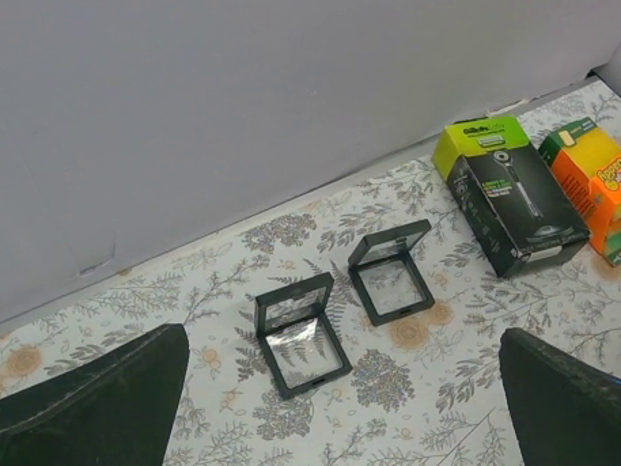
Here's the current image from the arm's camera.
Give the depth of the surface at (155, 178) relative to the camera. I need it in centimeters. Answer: 42.9 centimeters
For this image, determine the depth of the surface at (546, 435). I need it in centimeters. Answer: 10.7 centimeters
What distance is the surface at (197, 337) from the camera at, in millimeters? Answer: 444 millimeters
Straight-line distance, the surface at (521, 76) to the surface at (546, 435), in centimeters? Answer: 57.4 centimeters
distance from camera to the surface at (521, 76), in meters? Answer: 0.603 meters
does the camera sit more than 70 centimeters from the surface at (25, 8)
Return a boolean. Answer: False
